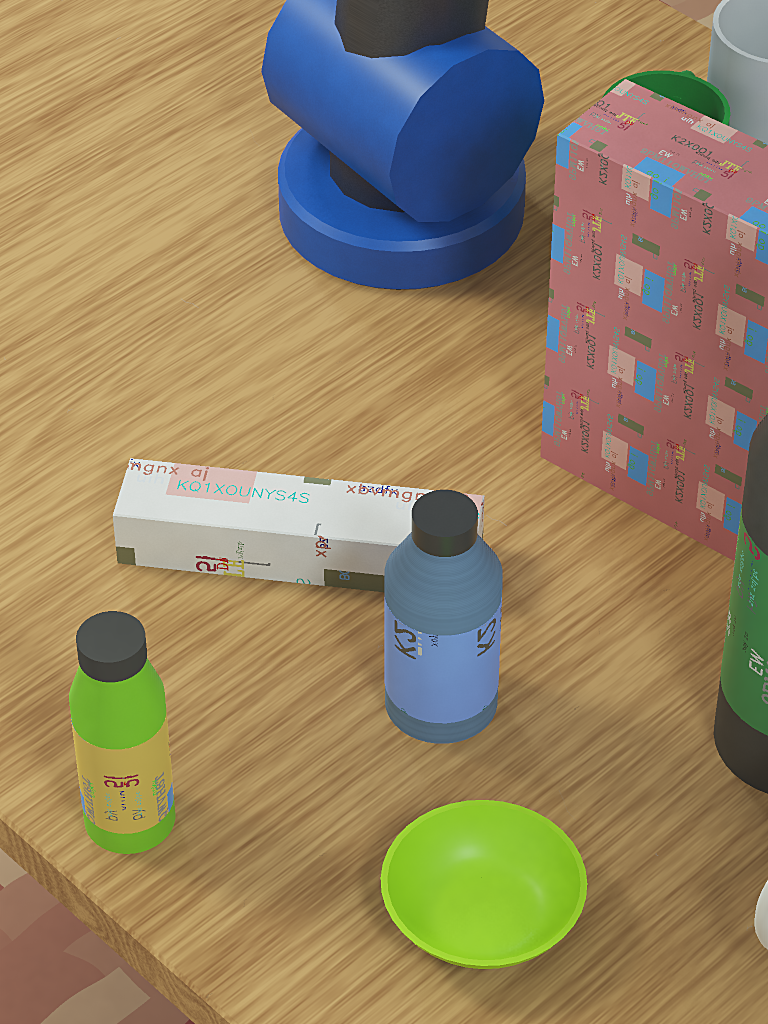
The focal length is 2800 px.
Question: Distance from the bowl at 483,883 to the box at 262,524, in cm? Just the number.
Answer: 22

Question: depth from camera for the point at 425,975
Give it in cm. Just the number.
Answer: 124

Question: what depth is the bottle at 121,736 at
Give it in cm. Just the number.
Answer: 123

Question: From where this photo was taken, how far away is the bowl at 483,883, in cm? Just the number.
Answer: 127

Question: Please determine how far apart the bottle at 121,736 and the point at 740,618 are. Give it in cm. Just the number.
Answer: 28

